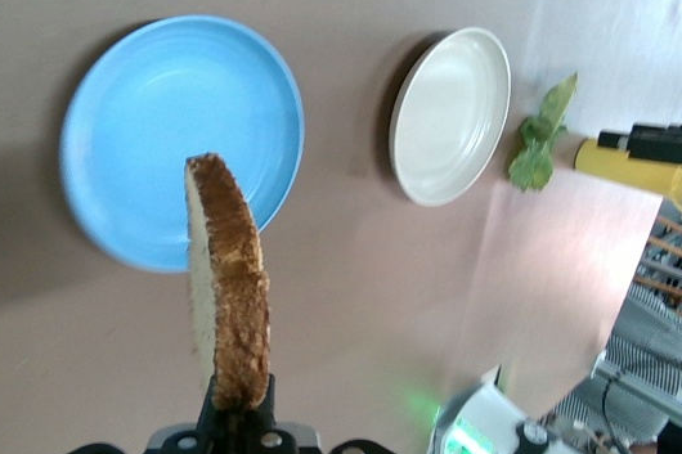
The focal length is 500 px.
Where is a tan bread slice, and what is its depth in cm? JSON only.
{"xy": [228, 287], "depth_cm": 14.9}
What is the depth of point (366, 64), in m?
0.487
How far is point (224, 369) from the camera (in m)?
0.139
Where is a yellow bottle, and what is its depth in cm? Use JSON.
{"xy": [619, 156], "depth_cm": 78.9}
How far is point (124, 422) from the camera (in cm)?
46.7
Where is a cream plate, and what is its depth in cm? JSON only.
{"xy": [451, 113], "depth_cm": 58.4}
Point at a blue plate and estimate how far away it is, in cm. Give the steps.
Position in the image: (180, 139)
Opposite edges: (67, 200), (294, 79)
Span in pixels = √((294 - 67)² + (200 - 79)²) = 257 px
Real span ≈ 19.9 cm
Distance = focal length × real span / span in pixels = 500 × 19.9 / 257 = 38.7 cm
